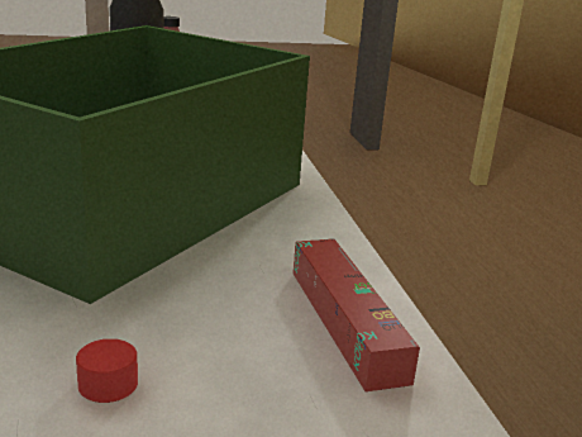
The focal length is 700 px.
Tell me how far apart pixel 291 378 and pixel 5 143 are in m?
0.322

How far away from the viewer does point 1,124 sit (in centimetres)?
61.3

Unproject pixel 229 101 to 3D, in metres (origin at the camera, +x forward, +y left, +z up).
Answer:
(0.741, 0.064, 0.122)

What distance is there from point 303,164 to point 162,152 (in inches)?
14.74

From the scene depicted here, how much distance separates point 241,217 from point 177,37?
0.289 meters

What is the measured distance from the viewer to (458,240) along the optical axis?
236.5 cm

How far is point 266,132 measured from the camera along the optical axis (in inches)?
32.42

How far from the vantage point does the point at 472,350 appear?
1.767m

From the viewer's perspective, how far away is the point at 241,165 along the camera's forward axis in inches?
31.25

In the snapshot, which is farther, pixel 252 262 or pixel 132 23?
pixel 132 23

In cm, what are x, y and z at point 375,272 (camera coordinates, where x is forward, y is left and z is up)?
(72.4, -8.7, -5.6)

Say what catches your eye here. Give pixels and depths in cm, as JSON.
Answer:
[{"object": "box", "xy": [356, 317], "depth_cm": 57.2}, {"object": "cylinder", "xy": [106, 370], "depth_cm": 50.2}]

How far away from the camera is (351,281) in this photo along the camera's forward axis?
62.6 centimetres

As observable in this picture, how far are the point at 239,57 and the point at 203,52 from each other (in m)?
0.059

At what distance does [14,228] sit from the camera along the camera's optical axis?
652 mm

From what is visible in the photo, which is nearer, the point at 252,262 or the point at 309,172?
the point at 252,262

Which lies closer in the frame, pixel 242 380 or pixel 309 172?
pixel 242 380

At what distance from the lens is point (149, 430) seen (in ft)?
1.602
